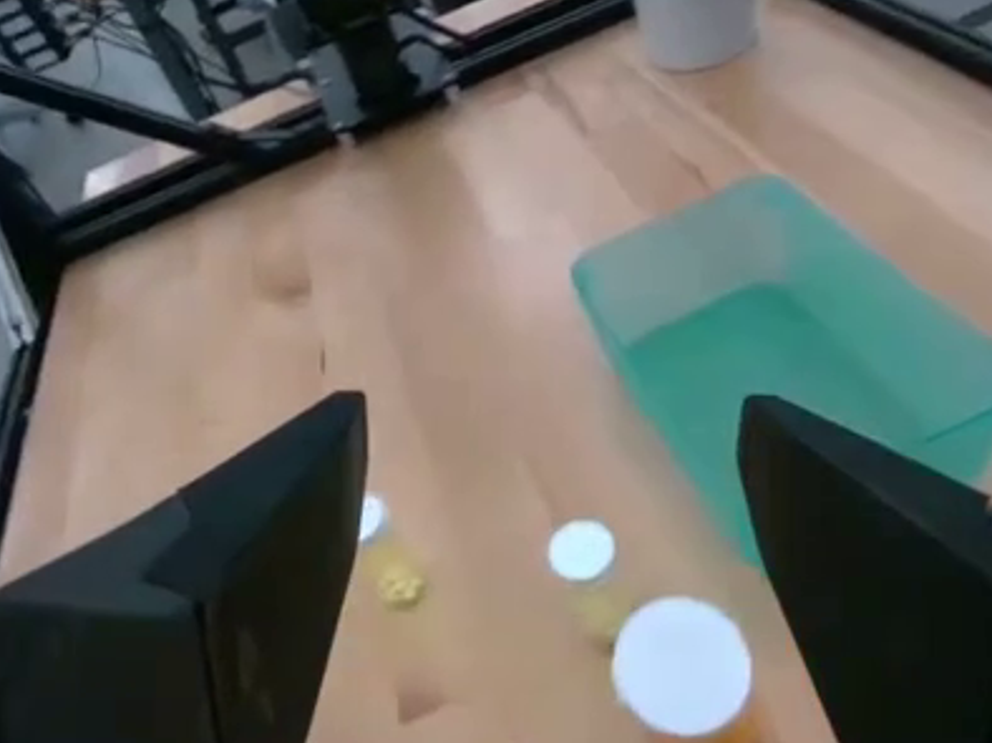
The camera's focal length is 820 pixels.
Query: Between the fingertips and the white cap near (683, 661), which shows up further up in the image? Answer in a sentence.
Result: The fingertips are further up in the image.
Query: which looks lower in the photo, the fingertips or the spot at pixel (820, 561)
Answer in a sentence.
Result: The spot at pixel (820, 561) is lower in the photo.
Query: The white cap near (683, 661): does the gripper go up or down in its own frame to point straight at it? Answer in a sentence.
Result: In the gripper's own frame, the vertical direction toward the white cap near (683, 661) is down.
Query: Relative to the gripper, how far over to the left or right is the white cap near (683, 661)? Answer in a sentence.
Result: The TCP must translate sideways to align with the white cap near (683, 661), by 2 in to the right.
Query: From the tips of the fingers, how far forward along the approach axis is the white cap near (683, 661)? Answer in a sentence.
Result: In the gripper's forward direction, the gap from the tips to the white cap near (683, 661) measures 4 in.
